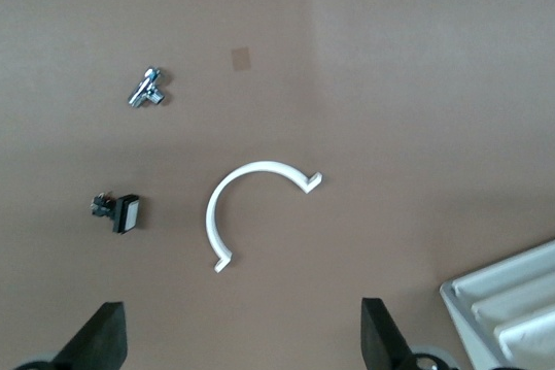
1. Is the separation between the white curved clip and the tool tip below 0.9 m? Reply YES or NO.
YES
